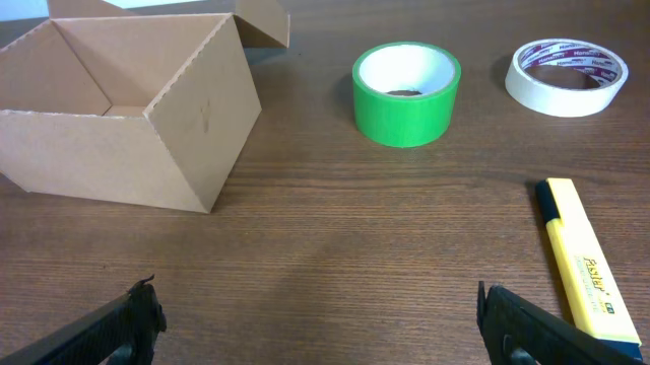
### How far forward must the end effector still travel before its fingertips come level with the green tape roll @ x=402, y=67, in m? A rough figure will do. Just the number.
0.26

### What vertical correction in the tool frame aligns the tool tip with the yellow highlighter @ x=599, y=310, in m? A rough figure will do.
down 0.07

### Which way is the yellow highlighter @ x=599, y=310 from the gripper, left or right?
right

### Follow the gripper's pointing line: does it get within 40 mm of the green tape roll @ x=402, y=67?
No.

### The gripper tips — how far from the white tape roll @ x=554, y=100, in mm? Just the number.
296

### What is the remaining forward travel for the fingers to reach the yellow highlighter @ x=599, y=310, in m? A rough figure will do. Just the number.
0.06

